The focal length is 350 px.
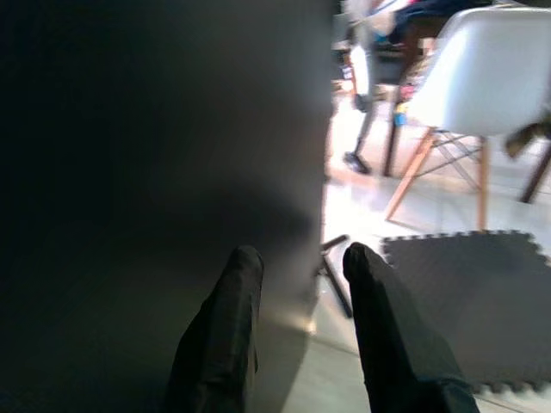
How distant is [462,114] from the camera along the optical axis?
1014 mm

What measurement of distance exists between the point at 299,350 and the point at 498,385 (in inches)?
18.15

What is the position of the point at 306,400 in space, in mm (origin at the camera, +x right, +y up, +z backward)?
(62, -450, -811)

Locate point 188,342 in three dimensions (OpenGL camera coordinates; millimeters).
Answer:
(-18, -27, -69)

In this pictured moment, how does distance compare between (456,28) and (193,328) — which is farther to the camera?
(456,28)

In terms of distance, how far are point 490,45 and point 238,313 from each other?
1061 millimetres

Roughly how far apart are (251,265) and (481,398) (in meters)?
0.950

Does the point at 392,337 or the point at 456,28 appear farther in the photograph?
the point at 456,28

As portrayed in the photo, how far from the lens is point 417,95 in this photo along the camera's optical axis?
104.1 cm

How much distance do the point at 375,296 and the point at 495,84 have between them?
1085mm

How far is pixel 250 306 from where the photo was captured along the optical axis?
79 millimetres

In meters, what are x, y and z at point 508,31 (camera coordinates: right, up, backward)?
(0.557, 0.423, -0.859)

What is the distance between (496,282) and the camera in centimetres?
101.7

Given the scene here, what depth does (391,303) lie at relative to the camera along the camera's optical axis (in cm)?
7.6

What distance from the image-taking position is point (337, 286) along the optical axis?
999mm

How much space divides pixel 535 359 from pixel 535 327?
9.2cm

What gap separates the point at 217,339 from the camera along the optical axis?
2.67 inches

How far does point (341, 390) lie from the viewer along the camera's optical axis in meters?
0.825

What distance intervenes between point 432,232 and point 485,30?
62.7 cm

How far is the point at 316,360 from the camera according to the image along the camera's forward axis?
2.891 feet
